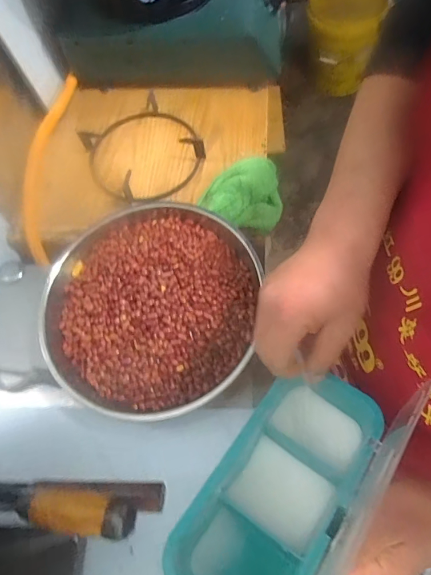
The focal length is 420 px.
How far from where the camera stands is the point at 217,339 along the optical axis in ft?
1.734

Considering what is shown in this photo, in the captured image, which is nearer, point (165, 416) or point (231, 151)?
point (165, 416)

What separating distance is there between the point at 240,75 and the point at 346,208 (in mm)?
634

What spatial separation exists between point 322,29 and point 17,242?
1453 millimetres

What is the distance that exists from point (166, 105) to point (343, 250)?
565 mm

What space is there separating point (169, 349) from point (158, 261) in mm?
115

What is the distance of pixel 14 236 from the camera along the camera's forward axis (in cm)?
70.0

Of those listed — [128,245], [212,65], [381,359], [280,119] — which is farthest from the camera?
[280,119]

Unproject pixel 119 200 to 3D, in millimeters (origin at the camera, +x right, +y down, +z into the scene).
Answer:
(-153, -142, 689)

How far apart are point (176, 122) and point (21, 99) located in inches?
10.09

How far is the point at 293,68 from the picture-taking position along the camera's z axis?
75.10 inches

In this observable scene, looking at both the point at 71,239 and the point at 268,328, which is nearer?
the point at 268,328

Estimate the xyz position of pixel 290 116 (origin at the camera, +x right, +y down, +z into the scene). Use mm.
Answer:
(330, -752, 1796)

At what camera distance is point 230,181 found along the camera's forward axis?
25.84 inches

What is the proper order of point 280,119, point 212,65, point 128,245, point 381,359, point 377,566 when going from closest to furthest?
point 377,566, point 381,359, point 128,245, point 212,65, point 280,119

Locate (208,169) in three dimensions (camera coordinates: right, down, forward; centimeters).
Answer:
(-1.0, -19.5, 69.1)

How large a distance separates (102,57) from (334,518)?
0.762 meters

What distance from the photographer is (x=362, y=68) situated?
66.39 inches

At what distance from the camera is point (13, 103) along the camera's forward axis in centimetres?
70.9

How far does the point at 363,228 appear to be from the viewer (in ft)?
1.067

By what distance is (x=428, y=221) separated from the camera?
0.309 m

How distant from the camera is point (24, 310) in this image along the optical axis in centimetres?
64.6

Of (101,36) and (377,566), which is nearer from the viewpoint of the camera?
(377,566)
